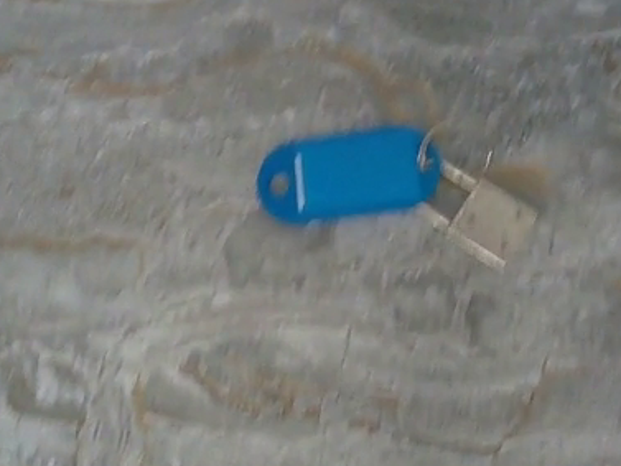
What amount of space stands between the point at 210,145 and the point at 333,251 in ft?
0.149

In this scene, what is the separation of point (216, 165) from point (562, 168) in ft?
0.300

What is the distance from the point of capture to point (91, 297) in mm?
186

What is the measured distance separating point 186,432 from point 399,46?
0.393 feet

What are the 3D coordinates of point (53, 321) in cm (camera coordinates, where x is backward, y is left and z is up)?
(-18.8, 7.4, -2.6)

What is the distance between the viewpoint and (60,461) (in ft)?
0.606

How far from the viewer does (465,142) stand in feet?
0.549

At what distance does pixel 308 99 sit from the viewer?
176 mm

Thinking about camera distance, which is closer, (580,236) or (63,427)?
(580,236)

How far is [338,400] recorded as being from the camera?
0.170 meters

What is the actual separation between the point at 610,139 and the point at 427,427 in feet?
0.285

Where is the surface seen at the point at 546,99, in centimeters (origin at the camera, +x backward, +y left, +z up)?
(-16.4, -6.0, 3.4)

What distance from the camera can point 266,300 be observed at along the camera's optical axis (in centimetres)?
17.5

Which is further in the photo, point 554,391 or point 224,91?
point 224,91

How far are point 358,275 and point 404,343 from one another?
0.071ft

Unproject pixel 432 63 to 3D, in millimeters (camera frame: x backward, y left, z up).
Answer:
(-170, -32, 44)

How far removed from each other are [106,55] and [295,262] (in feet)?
0.266

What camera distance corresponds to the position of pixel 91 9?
191 mm

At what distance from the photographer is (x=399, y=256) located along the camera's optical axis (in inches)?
6.65

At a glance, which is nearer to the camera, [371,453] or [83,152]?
[371,453]

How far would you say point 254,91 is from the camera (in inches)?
7.07
